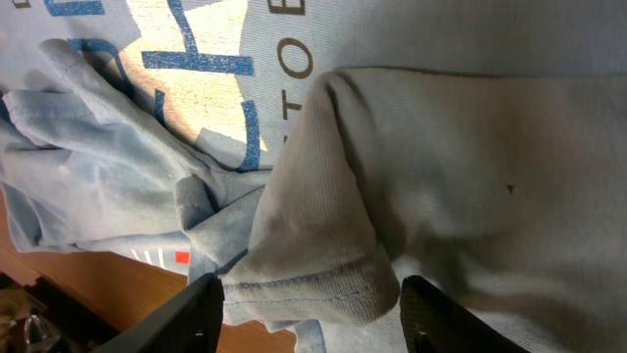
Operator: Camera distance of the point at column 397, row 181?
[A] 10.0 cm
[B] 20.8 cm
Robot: A
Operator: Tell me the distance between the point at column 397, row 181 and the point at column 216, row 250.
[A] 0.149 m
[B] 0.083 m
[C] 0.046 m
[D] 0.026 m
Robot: B
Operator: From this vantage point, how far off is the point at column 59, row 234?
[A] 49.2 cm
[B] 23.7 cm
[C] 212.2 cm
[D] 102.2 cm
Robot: B
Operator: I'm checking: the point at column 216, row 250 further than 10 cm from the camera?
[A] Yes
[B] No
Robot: A
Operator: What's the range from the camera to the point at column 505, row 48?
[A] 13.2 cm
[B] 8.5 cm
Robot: B
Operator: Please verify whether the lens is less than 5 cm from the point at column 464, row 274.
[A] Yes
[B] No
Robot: B
